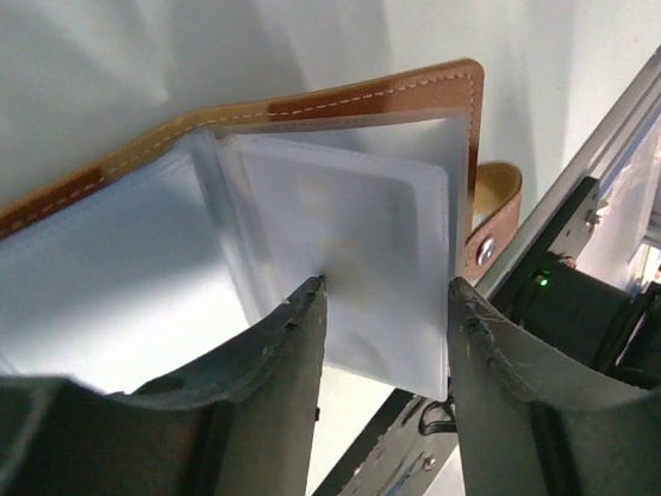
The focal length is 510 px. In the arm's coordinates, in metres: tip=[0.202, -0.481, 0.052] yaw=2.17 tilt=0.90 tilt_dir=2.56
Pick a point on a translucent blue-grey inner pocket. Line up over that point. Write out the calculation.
Translucent blue-grey inner pocket: pixel (359, 223)
Where the gripper would land: (385, 288)
Error right in the image ≈ -0.008 m
Error up in the image ≈ 0.026 m
Image right, in the arm's axes = (cos(yaw), sin(yaw)) = (cos(2.17), sin(2.17)) = (-0.564, 0.826)
Image up, in the arm's axes = (-sin(yaw), cos(yaw)) = (-0.826, -0.564)
Move = error right * image right + error up * image up = -0.008 * (-0.564, 0.826) + 0.026 * (-0.826, -0.564) = (-0.017, -0.021) m
Goal = tip + move = (0.202, -0.481) + (-0.017, -0.021) = (0.185, -0.502) m
Length of the move = sqrt((-0.017)^2 + (-0.021)^2) = 0.027 m
Lined up already (within 0.02 m)? 0.027 >= 0.02, so no
